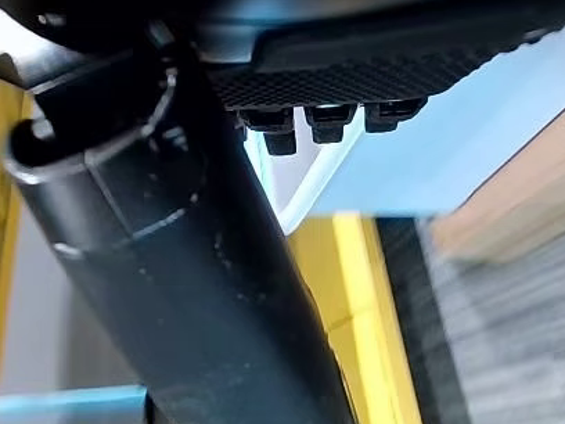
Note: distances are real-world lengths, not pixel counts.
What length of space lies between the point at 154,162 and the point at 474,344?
95.6 cm

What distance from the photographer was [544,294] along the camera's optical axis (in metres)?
0.740

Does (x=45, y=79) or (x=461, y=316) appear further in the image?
(x=461, y=316)

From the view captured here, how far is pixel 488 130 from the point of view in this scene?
0.523 meters

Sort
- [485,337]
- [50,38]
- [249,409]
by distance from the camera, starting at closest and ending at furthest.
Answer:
[50,38] < [249,409] < [485,337]

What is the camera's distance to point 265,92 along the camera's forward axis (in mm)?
79

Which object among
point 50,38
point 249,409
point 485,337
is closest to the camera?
point 50,38

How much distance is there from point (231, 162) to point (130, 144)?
1.5 centimetres

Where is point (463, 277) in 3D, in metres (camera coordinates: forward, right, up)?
(0.914, 0.399, -0.146)

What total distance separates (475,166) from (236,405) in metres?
0.594

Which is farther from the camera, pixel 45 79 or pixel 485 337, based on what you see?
pixel 485 337

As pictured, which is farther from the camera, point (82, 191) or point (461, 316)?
point (461, 316)

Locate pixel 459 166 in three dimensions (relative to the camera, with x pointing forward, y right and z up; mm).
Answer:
(581, 241, 61)

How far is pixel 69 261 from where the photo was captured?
0.196 ft

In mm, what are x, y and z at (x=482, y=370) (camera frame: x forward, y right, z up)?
(835, 414, -329)

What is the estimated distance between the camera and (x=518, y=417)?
752mm

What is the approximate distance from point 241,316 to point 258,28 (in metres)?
0.043

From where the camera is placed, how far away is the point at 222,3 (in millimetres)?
56

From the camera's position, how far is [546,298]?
0.736 m

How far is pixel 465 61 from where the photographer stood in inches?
2.73

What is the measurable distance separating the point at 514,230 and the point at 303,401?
2.209 ft

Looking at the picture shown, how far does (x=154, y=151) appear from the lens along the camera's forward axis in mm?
55
